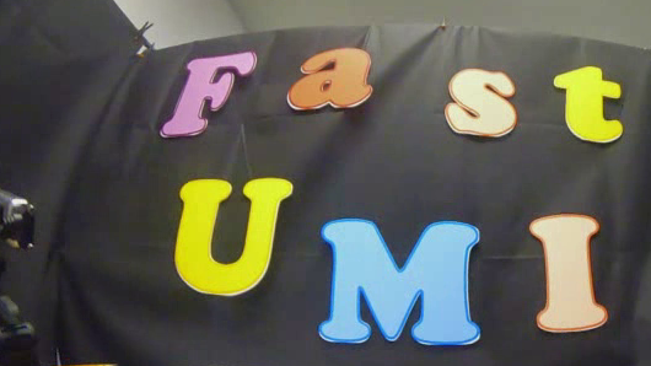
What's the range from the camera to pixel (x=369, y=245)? Close to 854 mm.
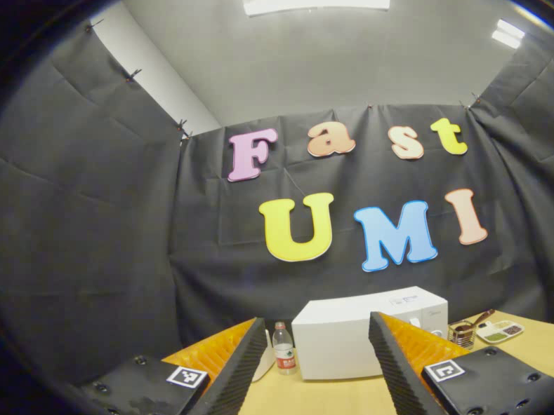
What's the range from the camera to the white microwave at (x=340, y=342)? Close to 488 mm.
